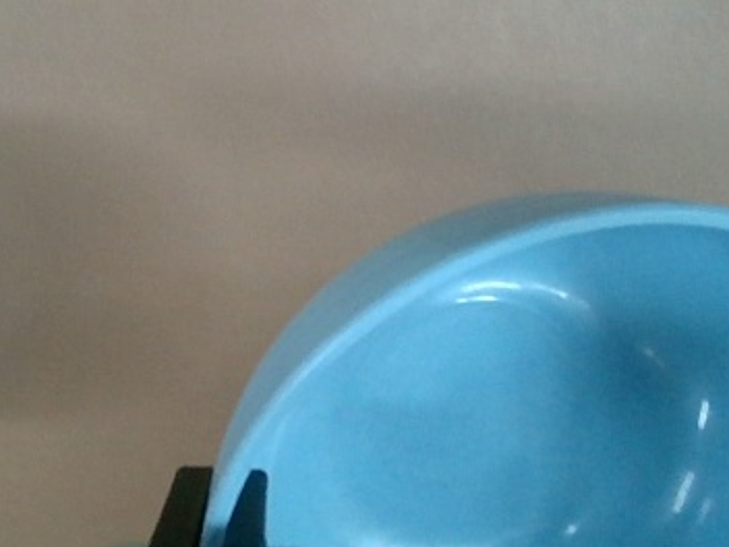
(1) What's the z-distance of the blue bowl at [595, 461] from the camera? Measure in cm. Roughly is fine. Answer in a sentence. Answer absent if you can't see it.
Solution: I'd say 20 cm.
